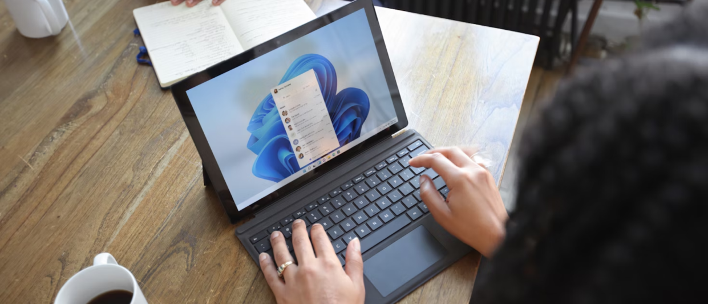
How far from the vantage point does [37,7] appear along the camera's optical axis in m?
1.04

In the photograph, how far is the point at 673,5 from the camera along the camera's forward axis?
75.9 inches

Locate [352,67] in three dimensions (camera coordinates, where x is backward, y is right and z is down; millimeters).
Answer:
(-803, -2, -137)

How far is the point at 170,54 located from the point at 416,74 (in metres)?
0.51

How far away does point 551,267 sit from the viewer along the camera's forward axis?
0.84 feet

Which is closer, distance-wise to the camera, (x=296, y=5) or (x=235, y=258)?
(x=235, y=258)

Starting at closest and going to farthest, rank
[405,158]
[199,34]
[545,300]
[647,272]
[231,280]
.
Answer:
1. [647,272]
2. [545,300]
3. [231,280]
4. [405,158]
5. [199,34]

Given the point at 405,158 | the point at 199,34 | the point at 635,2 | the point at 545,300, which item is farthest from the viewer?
the point at 635,2

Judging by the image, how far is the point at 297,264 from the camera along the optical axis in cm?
69

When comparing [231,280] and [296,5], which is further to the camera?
[296,5]

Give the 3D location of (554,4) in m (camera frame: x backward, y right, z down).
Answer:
(-2.06, 0.84, -0.62)

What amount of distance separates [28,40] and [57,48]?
0.08 metres

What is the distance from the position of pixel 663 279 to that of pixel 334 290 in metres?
0.46

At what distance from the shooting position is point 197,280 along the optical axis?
2.30ft

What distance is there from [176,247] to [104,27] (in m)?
0.65

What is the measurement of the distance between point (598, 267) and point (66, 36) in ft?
3.90

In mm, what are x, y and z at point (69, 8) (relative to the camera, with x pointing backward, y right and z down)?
(-1172, -677, -342)

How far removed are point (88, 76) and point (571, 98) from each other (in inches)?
40.1

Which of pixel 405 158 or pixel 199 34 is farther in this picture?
pixel 199 34

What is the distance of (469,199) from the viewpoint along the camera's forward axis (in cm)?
71

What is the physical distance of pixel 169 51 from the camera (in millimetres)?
1029

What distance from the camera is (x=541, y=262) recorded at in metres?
0.26

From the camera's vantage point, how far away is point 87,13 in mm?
1158
